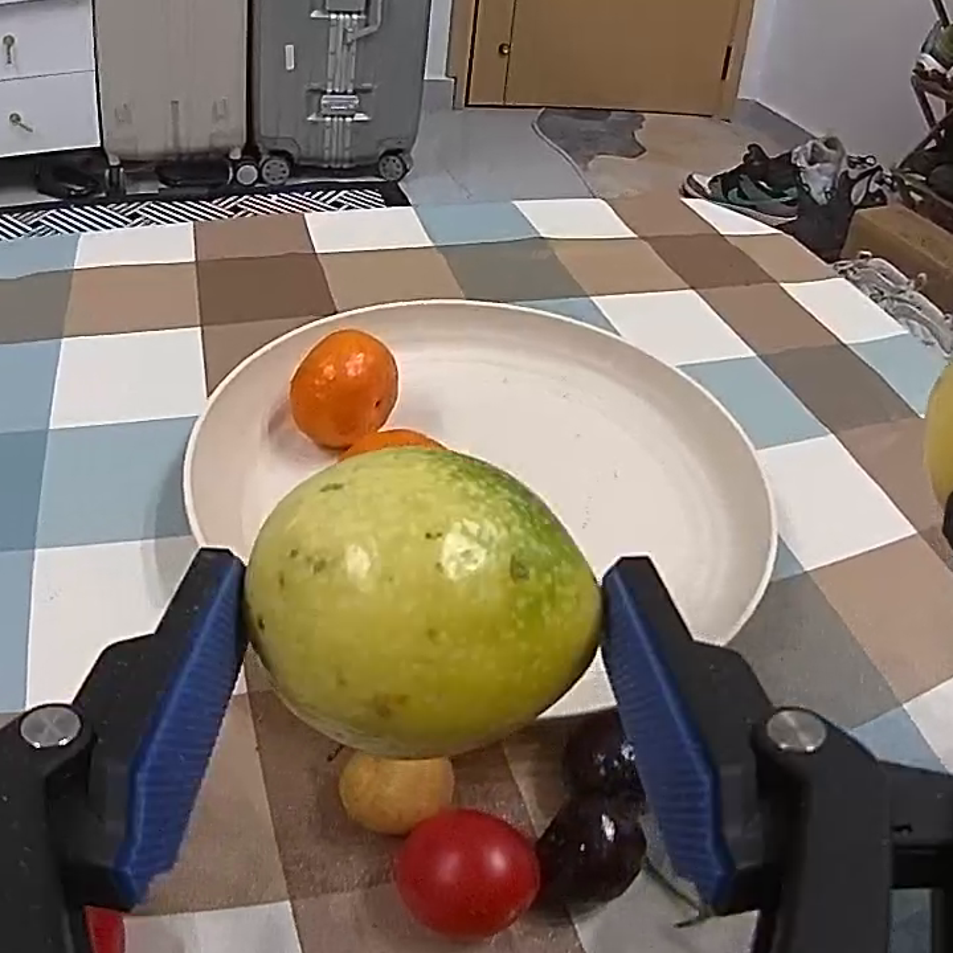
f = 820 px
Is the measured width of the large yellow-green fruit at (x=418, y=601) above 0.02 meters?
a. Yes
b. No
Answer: a.
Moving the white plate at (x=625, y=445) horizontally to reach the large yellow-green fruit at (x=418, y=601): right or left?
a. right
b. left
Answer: b.
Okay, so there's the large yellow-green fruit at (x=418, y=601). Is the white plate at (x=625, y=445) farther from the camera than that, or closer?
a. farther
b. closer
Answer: a.
